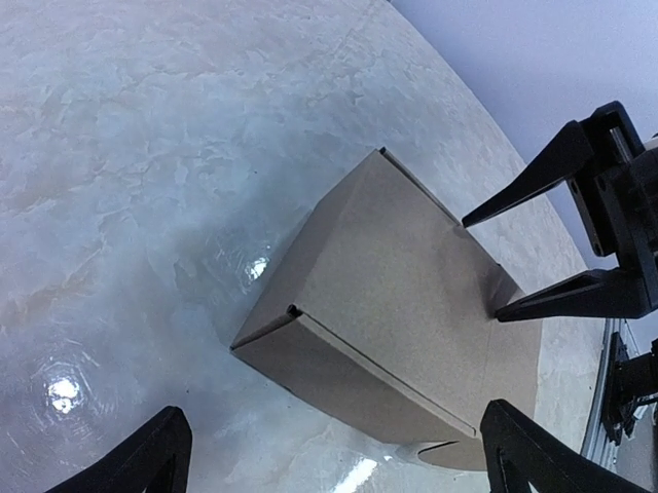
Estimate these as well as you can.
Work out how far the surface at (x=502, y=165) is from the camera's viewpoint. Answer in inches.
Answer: 18
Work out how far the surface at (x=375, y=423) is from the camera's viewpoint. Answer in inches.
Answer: 6
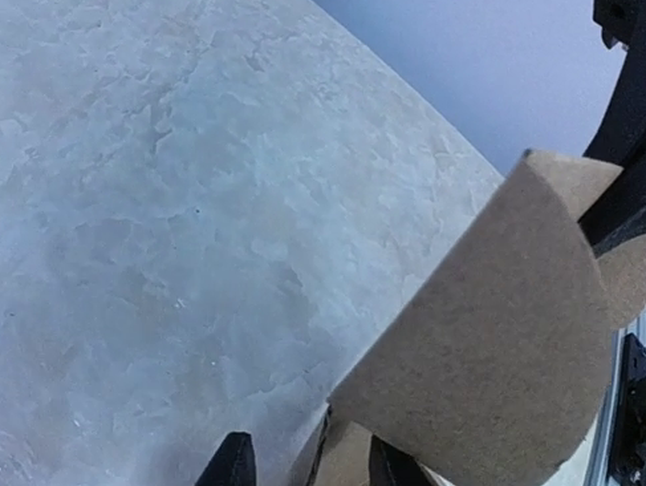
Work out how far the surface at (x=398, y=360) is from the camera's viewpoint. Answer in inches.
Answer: 3
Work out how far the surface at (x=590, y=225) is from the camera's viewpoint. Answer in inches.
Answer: 4
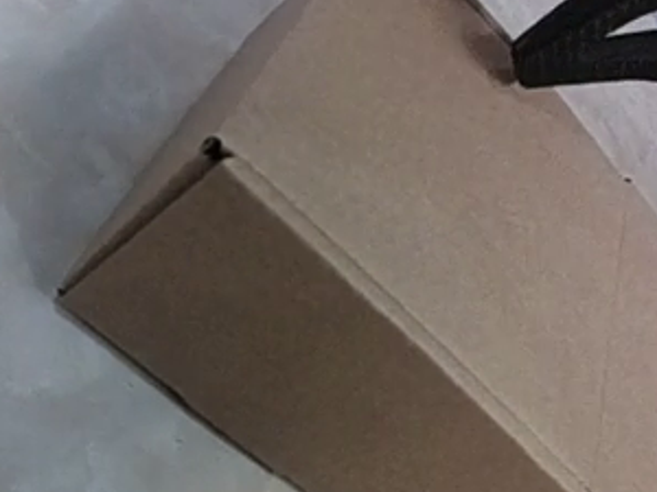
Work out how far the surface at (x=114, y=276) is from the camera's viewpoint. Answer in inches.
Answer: 6
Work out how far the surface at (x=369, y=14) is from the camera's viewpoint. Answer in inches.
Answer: 6
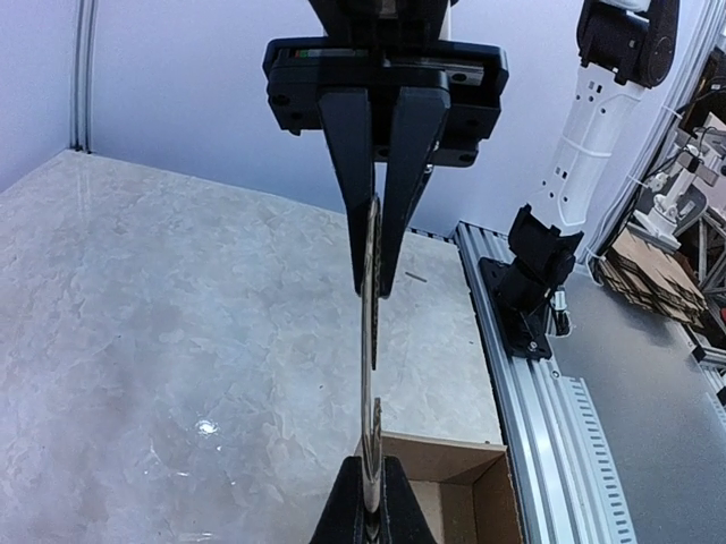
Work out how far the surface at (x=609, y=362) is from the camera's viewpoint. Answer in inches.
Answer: 20
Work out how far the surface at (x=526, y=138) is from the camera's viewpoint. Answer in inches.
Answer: 24
